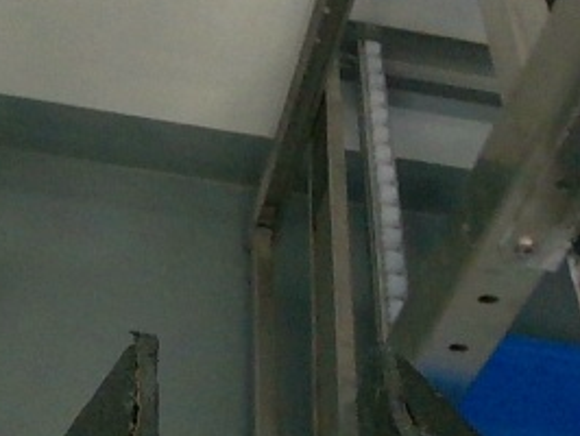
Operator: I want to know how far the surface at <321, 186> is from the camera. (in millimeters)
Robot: It's roughly 1155 mm from the lens.
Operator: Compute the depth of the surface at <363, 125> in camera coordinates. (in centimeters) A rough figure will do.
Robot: Roughly 122 cm from the viewpoint.
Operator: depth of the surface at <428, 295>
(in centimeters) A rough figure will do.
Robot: I'd estimate 60 cm.
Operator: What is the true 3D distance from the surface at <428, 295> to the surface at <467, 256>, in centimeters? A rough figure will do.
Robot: 7 cm or so.
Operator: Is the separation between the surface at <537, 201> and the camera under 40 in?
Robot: yes
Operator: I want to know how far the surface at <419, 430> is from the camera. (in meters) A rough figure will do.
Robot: The camera is 0.09 m from the surface at <419, 430>.
